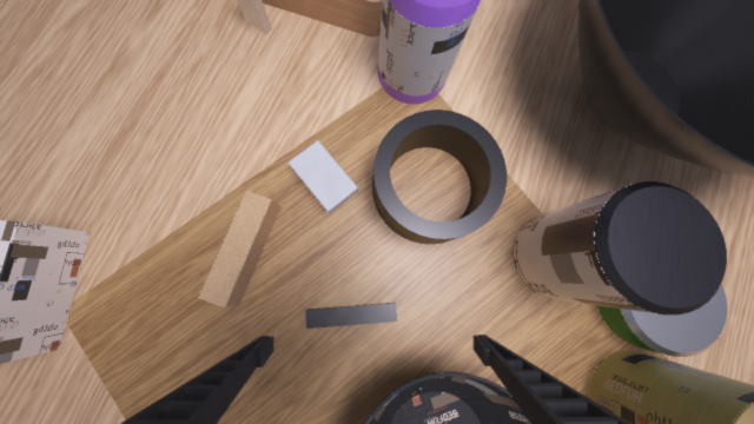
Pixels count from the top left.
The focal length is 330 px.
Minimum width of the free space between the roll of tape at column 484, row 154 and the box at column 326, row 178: 1.2 cm
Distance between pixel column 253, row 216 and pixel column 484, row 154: 18.3 cm
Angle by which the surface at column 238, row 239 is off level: 0°
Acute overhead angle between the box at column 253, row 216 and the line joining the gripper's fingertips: 70°
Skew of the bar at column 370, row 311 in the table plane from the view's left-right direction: 4°
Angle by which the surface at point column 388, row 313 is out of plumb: 90°
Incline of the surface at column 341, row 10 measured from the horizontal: 90°
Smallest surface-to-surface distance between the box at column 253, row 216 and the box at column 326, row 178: 2.8 cm
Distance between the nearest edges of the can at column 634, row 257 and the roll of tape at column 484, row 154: 3.6 cm
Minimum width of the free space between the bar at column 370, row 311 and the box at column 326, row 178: 7.7 cm
